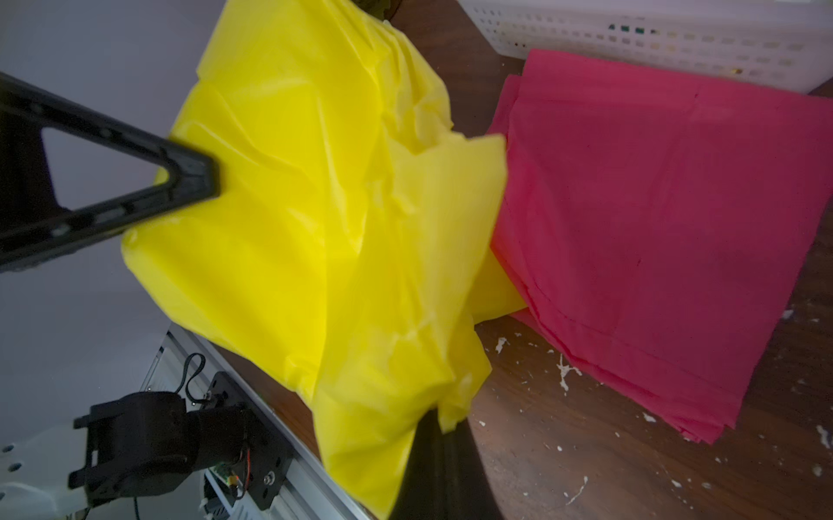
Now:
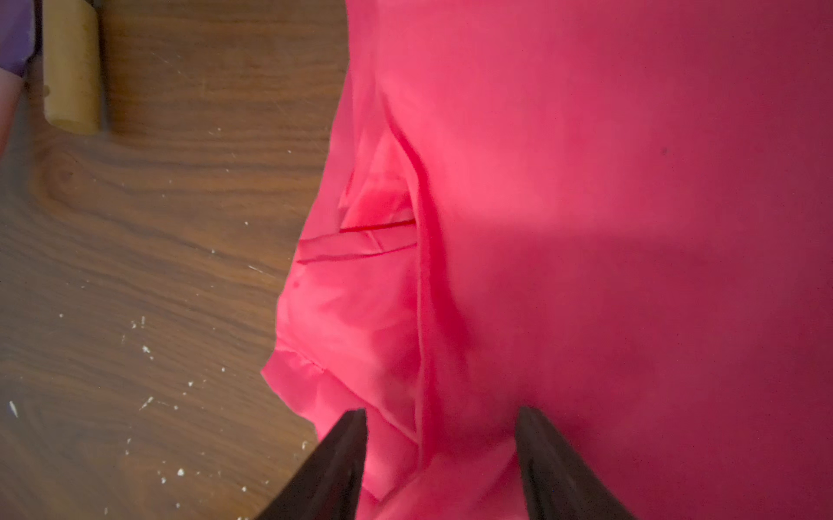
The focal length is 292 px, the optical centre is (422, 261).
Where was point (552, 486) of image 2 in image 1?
on the gripper
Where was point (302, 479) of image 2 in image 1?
on the gripper
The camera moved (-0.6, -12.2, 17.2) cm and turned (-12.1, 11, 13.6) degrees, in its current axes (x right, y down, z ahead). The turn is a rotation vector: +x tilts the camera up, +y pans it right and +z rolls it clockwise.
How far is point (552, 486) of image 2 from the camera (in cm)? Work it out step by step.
Match in image 1: it moves with the camera, so can't triangulate
Depth ≈ 6.9 cm
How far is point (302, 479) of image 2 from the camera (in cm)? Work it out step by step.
Match in image 1: it moves with the camera, so can't triangulate
Depth ≈ 6.3 cm
